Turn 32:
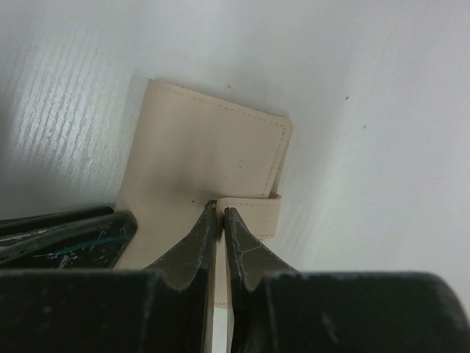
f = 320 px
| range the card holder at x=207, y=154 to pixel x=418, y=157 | 0.139 m |
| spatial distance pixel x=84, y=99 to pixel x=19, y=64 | 0.031 m |
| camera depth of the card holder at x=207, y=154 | 0.155 m |
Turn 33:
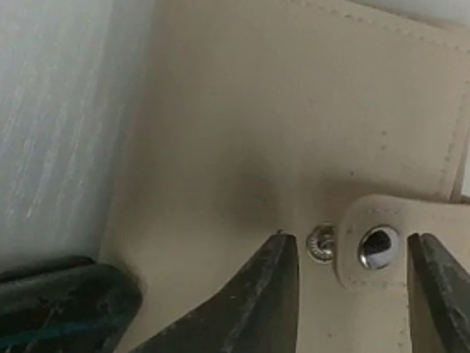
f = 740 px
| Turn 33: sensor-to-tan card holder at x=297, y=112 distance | 0.156 m |
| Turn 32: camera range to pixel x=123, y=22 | 0.148 m |
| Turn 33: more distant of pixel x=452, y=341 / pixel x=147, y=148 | pixel x=147, y=148 |
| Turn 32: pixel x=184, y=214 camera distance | 0.158 m |
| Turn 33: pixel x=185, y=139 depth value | 0.155 m |
